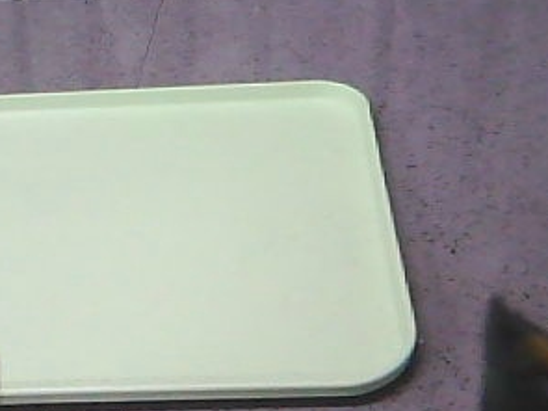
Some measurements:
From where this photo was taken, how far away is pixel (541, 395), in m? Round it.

0.10

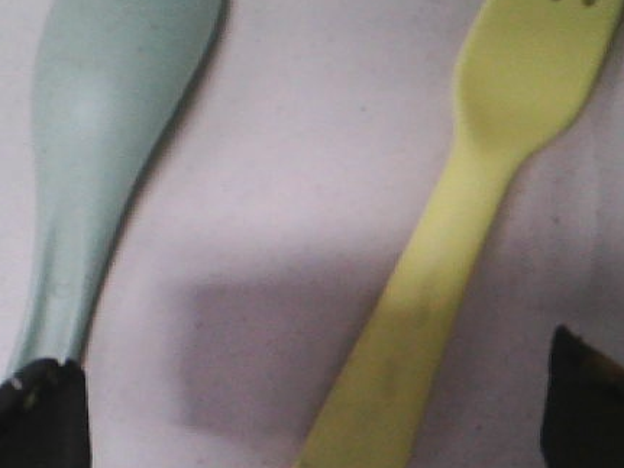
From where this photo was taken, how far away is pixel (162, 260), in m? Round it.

0.16

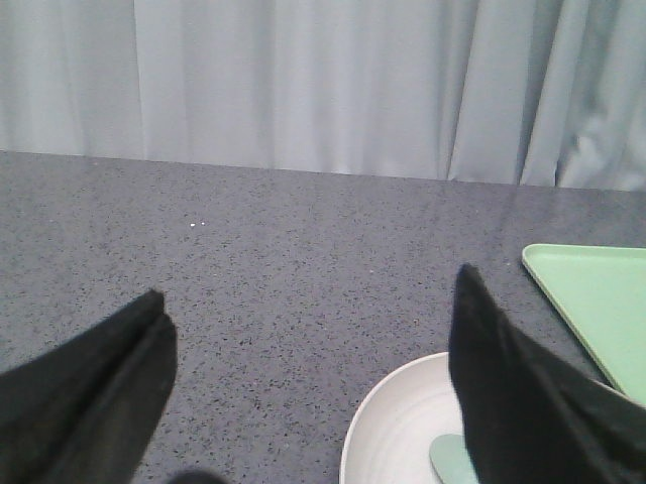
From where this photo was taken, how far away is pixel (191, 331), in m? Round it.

0.40

